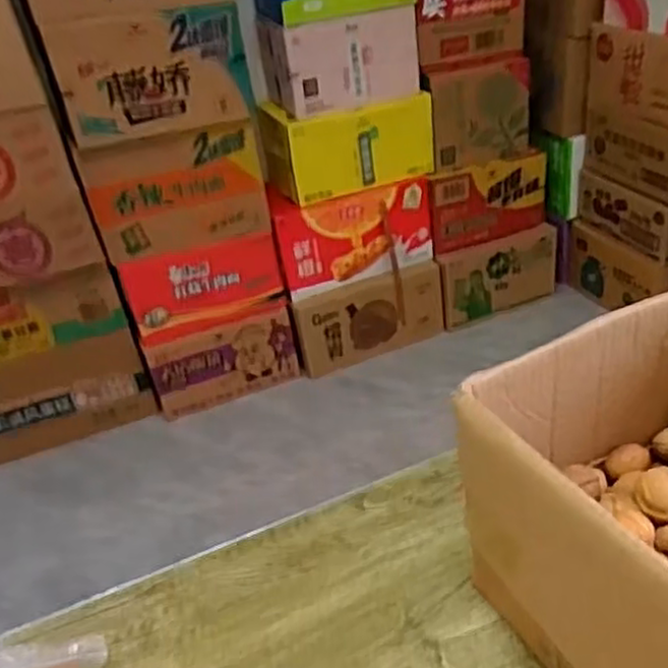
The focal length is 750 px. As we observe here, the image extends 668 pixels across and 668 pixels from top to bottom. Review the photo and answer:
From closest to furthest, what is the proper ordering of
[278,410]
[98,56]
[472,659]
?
[472,659] → [98,56] → [278,410]

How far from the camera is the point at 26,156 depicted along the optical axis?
5.195 ft

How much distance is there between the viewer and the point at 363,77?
1.80 meters

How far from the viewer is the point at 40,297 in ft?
5.70

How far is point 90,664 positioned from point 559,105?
72.36 inches

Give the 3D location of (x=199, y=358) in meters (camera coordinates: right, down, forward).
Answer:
(-0.321, 0.065, 1.888)

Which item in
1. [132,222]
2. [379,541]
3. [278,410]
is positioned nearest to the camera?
[379,541]

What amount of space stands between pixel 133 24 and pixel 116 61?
0.248 feet

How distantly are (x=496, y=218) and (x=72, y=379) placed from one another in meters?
1.14

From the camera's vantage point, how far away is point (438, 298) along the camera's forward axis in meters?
2.03

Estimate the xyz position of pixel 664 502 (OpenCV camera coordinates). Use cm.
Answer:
(22.1, 11.2, 47.0)

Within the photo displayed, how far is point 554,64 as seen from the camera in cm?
193.8

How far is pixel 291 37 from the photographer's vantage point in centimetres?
173.6

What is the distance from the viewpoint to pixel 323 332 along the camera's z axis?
6.364ft

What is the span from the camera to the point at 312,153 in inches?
71.28

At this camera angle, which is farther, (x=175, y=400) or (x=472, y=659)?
(x=175, y=400)

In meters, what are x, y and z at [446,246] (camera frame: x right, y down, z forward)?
(0.304, -0.229, 2.008)

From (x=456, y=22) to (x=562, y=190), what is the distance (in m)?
0.53

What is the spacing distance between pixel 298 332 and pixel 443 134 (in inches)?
24.11

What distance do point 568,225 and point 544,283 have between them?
172 mm

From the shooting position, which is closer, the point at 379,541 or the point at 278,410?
the point at 379,541

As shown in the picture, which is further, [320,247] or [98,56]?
[320,247]

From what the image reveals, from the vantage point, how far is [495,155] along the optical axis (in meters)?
1.98
